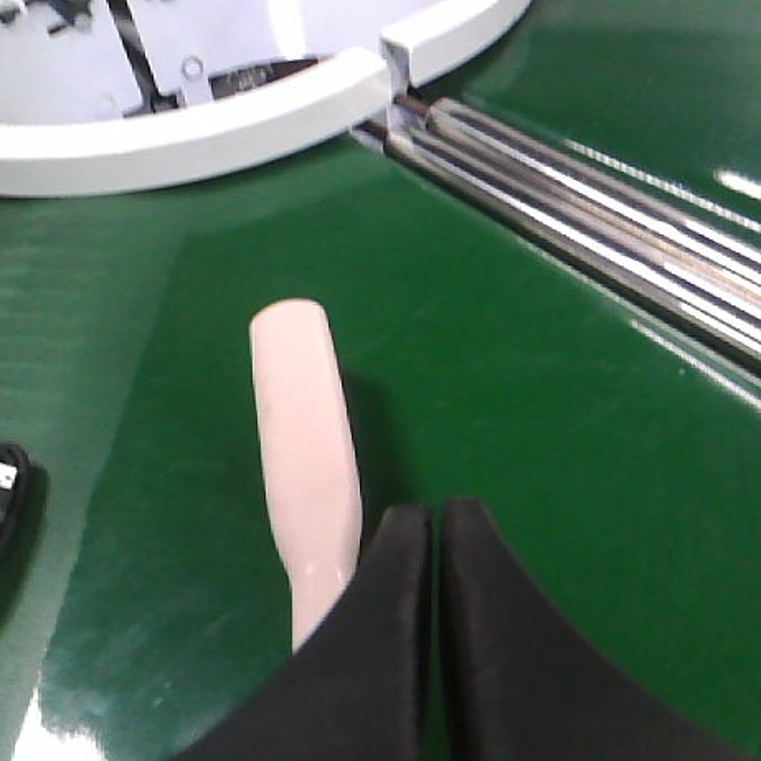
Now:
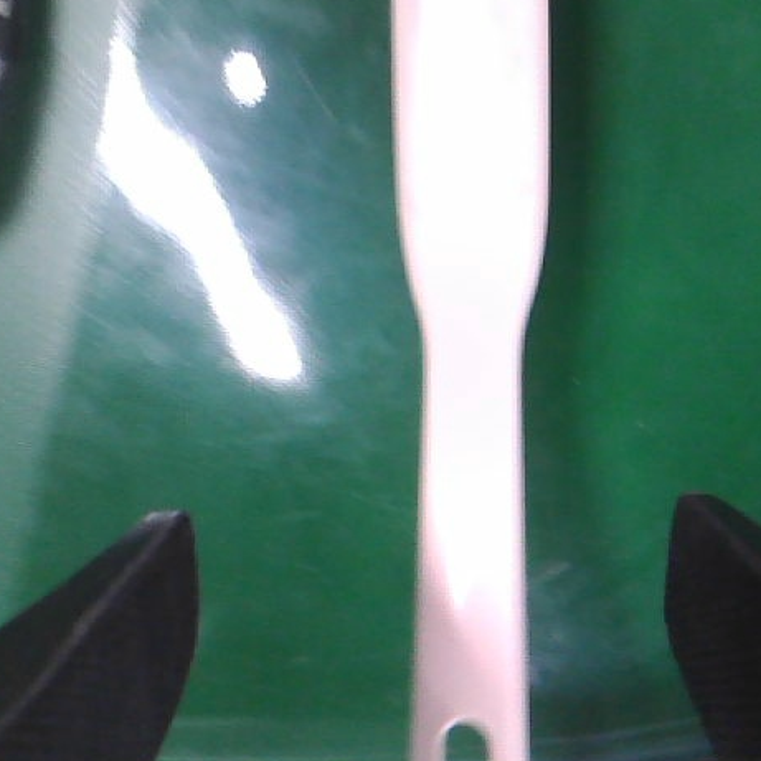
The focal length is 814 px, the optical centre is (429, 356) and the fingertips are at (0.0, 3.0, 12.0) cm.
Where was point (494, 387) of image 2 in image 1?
[336, 586]
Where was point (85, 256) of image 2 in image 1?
[49, 643]
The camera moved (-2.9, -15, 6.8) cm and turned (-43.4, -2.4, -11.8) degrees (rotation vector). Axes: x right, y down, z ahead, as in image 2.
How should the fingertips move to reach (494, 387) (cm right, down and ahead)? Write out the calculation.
Same point in image 1: (336, 586)
Lens distortion: small
With the camera's turn undone = (336, 586) rotated by (43.4, 2.4, 11.8) degrees = (386, -89)
Shift in y = -89 - 387 = -476 px
Pixels from centre = -89 - 356 = -445 px
Depth = (focal length * move down - pixels from centre * move ahead) / shift = (814 * (-15) - (-445) * 6.8) / (-476) = (-12210 - (-3026)) / (-476) = -9184 / (-476) = 19.3 cm
Right of the camera = (x - centre x) * depth / focal length = (494 - 429) * 19.3 / 814 = 1.5 cm
Down from the camera = (y - centre y) * depth / focal length = (387 - 356) * 19.3 / 814 = 0.7 cm
Offset = (right, down, depth) - fingertips = (1.5, 0.7, 19.3) - (0.0, 3.0, 12.0) = (1.5, -2.3, 7.3) cm
Would closing now pinch that exact spot? no
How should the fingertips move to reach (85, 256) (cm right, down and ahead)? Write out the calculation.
Same point in image 1: (49, 643)
Lens distortion: small
With the camera's turn undone = (49, 643) rotated by (43.4, 2.4, 11.8) degrees = (82, -90)
Shift in y = -90 - 256 = -346 px
Pixels from centre = -90 - 356 = -446 px
Depth = (focal length * move down - pixels from centre * move ahead) / shift = (814 * (-15) - (-446) * 6.8) / (-346) = (-12210 - (-3032.8)) / (-346) = -9177.2 / (-346) = 26.5 cm
Right of the camera = (x - centre x) * depth / focal length = (85 - 429) * 26.5 / 814 = -11.2 cm
Down from the camera = (y - centre y) * depth / focal length = (256 - 356) * 26.5 / 814 = -3.3 cm
Offset = (right, down, depth) - fingertips = (-11.2, -3.3, 26.5) - (0.0, 3.0, 12.0) = (-11.2, -6.3, 14.5) cm
Would closing now pinch that exact spot? no
